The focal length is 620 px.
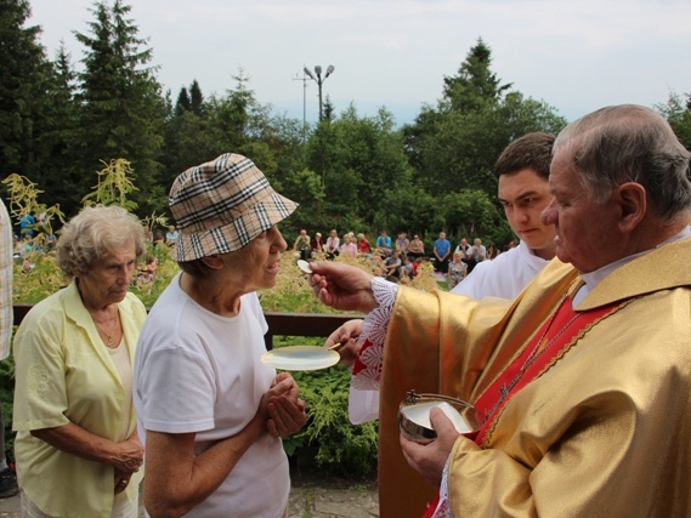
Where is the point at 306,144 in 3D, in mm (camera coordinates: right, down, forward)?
(-2346, -6897, 37637)

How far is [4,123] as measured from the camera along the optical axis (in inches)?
1357

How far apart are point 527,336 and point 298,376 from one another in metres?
2.59

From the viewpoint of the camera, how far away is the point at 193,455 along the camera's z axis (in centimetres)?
186

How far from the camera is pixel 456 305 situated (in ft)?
7.61

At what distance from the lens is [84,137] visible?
35.3 metres

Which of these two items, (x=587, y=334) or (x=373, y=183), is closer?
(x=587, y=334)

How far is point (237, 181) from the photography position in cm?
190

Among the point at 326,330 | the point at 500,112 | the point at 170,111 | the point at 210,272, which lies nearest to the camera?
the point at 210,272

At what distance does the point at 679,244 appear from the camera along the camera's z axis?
152cm

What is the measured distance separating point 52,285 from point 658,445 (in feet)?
17.2

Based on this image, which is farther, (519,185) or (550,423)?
(519,185)

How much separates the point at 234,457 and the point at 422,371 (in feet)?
2.46

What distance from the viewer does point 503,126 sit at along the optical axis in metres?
34.7

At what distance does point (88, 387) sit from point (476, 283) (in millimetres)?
1889

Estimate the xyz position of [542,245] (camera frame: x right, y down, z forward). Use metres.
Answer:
(0.93, -0.06, 2.95)

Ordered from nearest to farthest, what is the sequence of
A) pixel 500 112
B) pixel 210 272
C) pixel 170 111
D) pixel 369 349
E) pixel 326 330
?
pixel 210 272, pixel 369 349, pixel 326 330, pixel 500 112, pixel 170 111

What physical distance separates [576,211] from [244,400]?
3.82 ft

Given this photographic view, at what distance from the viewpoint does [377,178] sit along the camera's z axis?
117 feet

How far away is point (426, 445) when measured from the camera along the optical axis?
1713mm

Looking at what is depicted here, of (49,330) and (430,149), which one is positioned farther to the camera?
(430,149)

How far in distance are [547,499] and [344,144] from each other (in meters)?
35.4

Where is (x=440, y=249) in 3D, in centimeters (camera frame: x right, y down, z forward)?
(348, -36, 2289)
